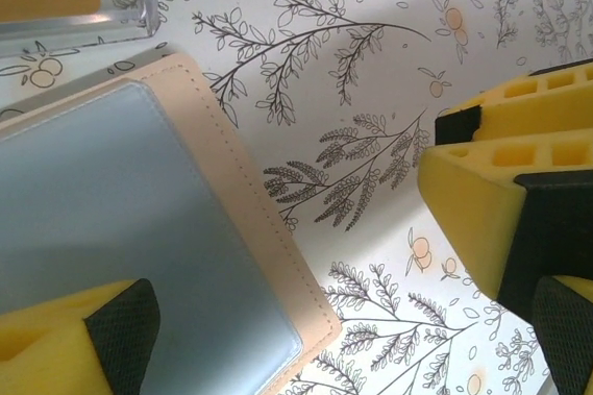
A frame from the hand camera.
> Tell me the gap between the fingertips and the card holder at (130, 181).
6.4 cm.
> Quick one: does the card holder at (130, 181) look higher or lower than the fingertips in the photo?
Higher.
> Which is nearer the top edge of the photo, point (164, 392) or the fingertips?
The fingertips.
